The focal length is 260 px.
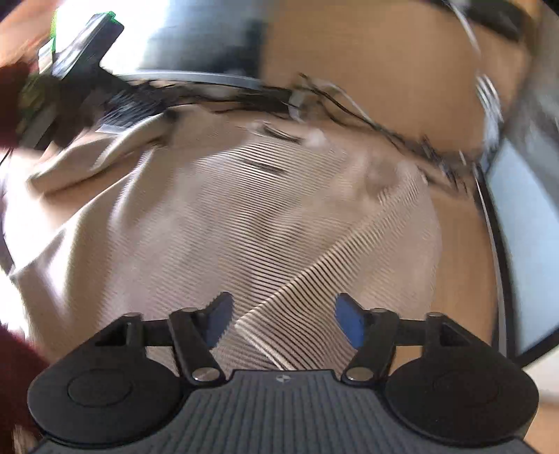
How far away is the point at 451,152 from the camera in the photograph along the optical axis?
37.8 cm

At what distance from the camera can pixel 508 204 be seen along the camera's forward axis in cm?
24.5

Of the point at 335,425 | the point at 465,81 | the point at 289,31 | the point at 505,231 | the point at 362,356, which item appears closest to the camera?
the point at 335,425

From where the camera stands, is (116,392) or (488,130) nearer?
(116,392)

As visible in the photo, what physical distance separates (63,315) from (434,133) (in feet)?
1.858

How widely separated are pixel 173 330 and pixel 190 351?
0.014 m

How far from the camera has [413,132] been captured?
1.363 feet

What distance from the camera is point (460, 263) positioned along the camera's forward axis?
201mm

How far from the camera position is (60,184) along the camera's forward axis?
0.702ft

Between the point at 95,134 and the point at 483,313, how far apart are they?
54.3 centimetres

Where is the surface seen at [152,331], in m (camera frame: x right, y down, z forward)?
(-0.044, 0.030, 0.077)

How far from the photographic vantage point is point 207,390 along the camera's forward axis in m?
0.051

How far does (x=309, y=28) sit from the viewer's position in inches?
14.97

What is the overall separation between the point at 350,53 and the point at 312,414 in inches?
20.56

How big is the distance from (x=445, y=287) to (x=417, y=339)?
13.7 centimetres

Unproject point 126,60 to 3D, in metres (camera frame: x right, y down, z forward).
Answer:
(-0.321, -0.371, 0.372)

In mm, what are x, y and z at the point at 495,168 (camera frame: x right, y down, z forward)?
(335, -114, 303)

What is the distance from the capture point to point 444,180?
12.58 inches

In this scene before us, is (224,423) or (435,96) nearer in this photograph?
(224,423)

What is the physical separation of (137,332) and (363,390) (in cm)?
6.8

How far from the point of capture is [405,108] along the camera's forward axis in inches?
15.83

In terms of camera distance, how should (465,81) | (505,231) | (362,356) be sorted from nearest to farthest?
(362,356) < (505,231) < (465,81)

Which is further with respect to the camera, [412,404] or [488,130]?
[488,130]
